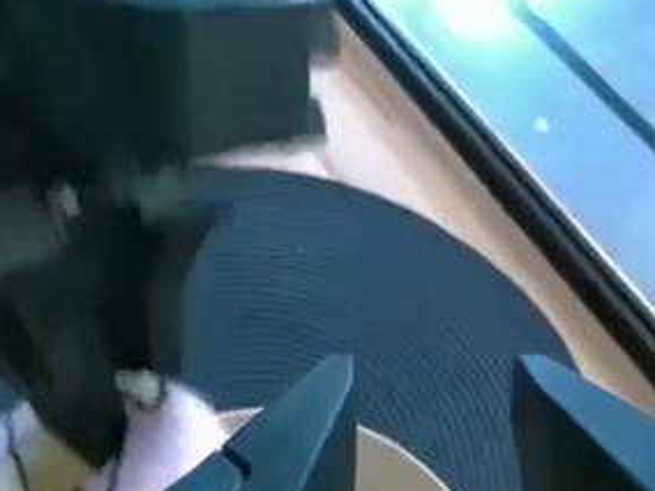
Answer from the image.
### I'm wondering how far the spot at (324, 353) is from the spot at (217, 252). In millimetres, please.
roughly 87 mm

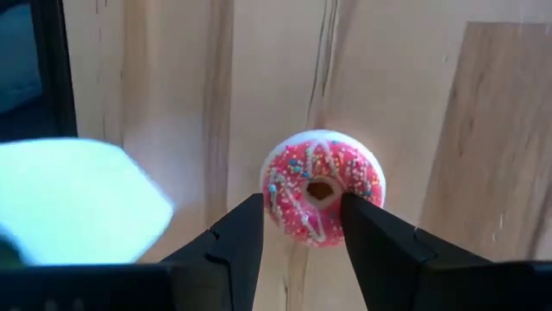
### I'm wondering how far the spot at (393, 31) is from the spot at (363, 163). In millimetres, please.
roughly 51 mm

